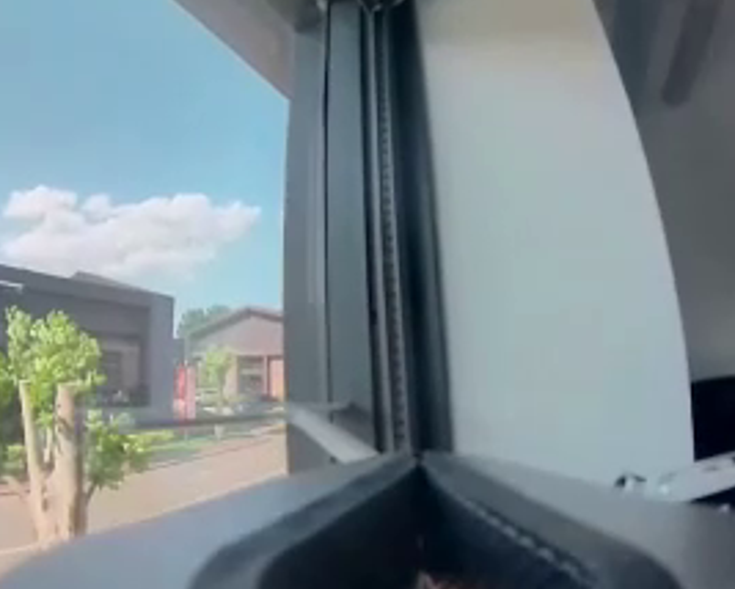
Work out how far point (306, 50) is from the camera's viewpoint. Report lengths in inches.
Roughly 20.1 in.
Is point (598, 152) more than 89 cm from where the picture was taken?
No.
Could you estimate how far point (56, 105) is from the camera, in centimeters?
Roughly 28.3 cm.
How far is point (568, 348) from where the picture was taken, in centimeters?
Roughly 39.7 cm.
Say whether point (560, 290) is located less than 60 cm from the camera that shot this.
Yes.
